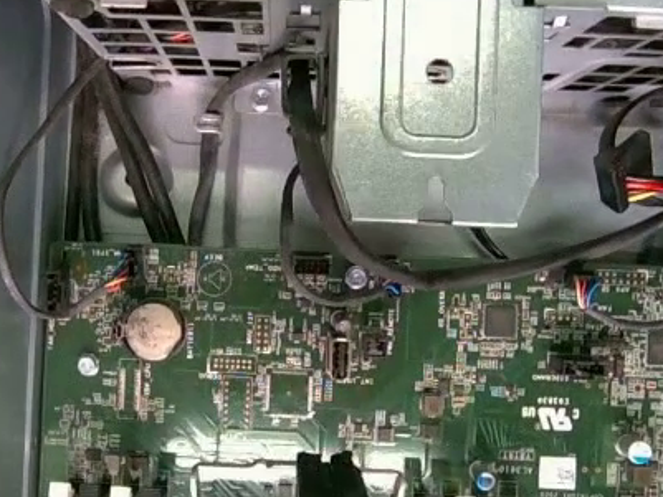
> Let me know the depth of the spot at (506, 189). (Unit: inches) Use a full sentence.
The spot at (506, 189) lies at roughly 6.2 inches from the camera.
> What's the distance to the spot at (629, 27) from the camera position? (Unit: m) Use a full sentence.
The spot at (629, 27) sits 0.176 metres from the camera.
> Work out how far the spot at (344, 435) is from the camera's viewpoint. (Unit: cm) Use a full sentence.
In this image, the depth of the spot at (344, 435) is roughly 24.0 centimetres.
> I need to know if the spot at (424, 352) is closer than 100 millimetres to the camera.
no
